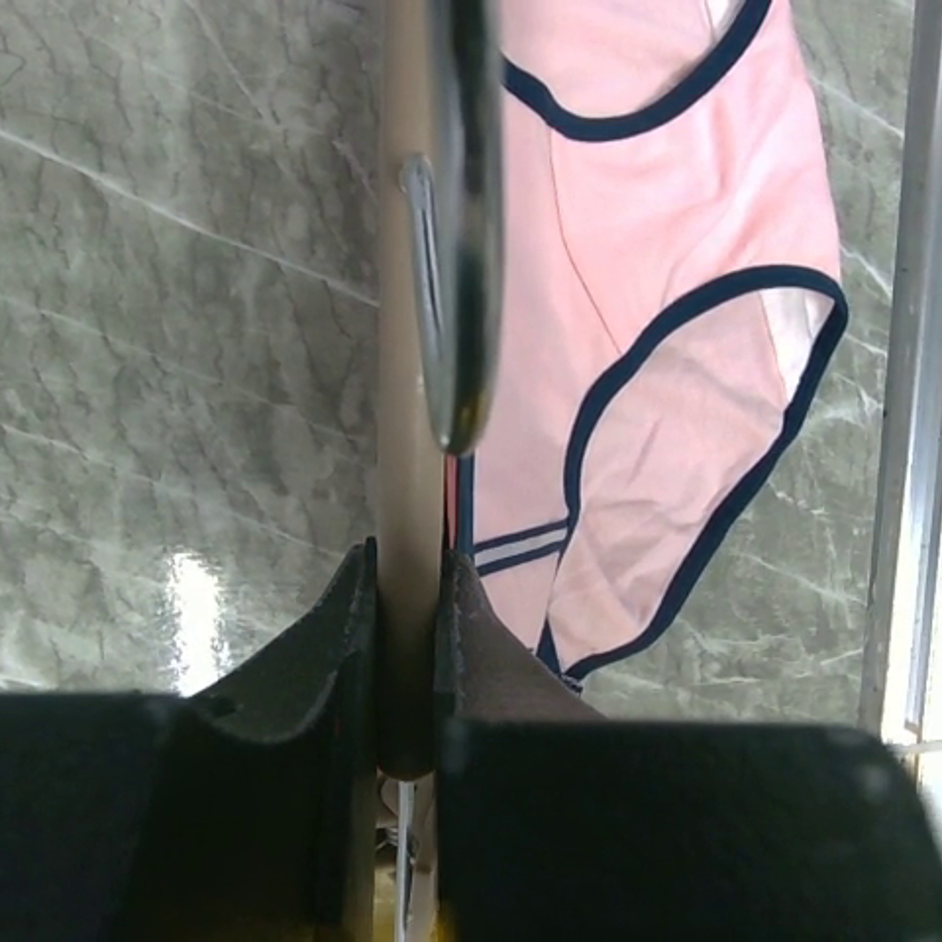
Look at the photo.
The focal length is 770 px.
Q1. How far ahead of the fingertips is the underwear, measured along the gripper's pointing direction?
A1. around 11.8 cm

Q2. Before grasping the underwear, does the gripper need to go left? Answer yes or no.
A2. no

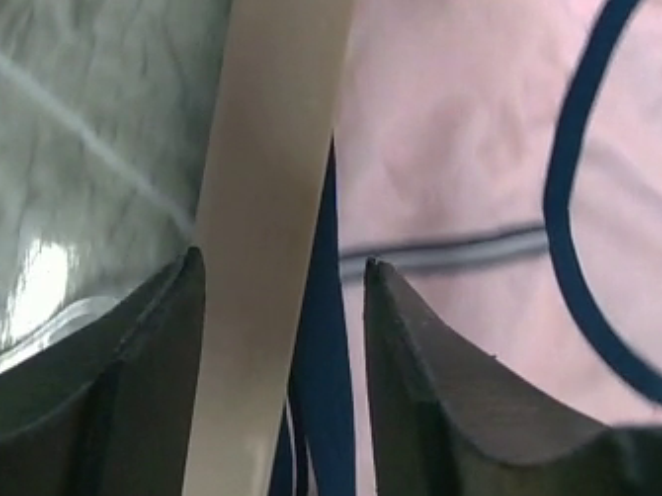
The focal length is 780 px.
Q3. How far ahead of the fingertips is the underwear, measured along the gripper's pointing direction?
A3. around 5.9 cm

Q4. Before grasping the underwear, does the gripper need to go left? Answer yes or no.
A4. no

